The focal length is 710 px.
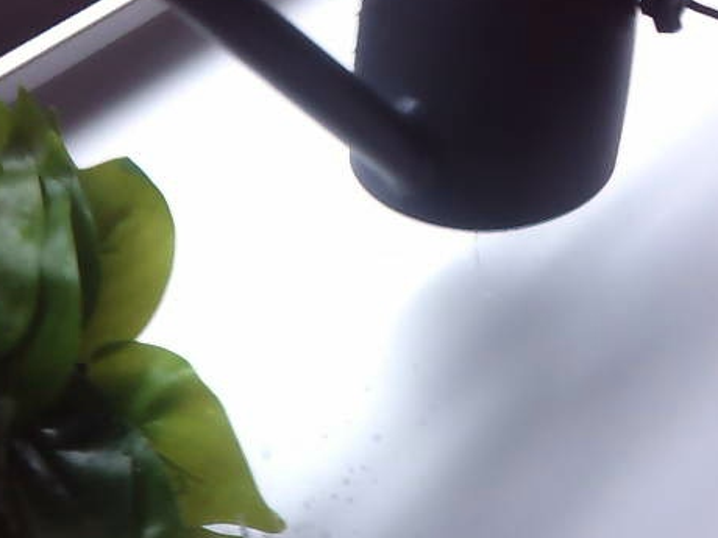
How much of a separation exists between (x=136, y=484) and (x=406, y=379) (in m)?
0.255

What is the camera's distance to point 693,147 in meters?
0.515

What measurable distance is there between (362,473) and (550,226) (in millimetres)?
213

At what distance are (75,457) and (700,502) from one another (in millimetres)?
325

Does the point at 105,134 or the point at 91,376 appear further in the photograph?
the point at 105,134

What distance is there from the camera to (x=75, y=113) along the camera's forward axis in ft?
1.945

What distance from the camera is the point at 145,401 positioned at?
0.665ft

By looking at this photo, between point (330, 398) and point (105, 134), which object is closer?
point (330, 398)

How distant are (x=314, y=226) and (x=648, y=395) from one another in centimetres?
24.5

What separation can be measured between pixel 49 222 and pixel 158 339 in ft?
0.914

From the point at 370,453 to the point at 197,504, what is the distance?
0.218 metres

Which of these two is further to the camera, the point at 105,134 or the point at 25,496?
the point at 105,134

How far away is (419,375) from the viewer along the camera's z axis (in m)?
0.431

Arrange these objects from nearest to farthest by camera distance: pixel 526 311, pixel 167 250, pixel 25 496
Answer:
pixel 25 496
pixel 167 250
pixel 526 311

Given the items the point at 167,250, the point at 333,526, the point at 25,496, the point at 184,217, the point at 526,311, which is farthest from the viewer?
the point at 184,217

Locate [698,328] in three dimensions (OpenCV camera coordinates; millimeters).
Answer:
(208, 36, 433)

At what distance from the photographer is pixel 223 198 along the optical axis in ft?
1.730

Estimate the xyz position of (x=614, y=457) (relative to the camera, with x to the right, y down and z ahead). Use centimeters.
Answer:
(14.3, 10.6, 39.2)

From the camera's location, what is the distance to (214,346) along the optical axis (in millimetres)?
455

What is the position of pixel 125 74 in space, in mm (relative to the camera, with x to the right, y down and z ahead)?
(-198, -166, 616)

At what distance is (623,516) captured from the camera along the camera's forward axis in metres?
0.373

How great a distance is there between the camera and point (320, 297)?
0.470 meters

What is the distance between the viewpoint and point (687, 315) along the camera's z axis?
43.8cm
